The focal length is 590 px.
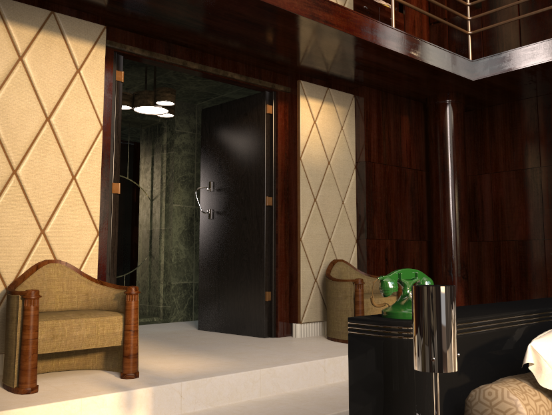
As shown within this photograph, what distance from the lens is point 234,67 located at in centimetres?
412

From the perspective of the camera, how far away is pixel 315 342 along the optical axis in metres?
3.94

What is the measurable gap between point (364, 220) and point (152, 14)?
2205 mm

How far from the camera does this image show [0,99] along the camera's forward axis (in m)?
2.99

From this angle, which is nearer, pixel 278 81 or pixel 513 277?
pixel 278 81

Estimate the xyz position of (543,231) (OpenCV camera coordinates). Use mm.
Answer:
(2227, 203, 4841)

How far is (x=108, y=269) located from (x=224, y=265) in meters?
1.24

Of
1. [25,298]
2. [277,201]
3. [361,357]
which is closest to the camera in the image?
[361,357]

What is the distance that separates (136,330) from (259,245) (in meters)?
1.58

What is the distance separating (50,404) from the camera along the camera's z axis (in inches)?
91.6

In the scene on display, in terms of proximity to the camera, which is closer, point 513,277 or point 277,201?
point 277,201

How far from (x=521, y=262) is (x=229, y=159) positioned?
8.60ft

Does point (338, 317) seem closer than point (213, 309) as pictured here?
Yes

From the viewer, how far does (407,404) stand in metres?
1.47

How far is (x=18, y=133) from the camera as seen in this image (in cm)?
303

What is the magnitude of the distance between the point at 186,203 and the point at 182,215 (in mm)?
128

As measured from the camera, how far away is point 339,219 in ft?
14.8

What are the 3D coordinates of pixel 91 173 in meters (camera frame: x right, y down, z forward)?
(-1.01, -0.18, 3.27)

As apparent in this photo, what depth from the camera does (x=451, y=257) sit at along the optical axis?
4737mm

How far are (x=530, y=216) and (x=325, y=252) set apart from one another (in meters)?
1.89

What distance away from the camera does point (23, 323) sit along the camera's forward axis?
99.3 inches

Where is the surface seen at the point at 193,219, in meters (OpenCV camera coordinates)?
(-0.77, 0.11, 5.54)

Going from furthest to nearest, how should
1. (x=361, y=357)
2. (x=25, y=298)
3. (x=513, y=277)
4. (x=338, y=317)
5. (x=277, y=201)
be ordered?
(x=513, y=277)
(x=277, y=201)
(x=338, y=317)
(x=25, y=298)
(x=361, y=357)
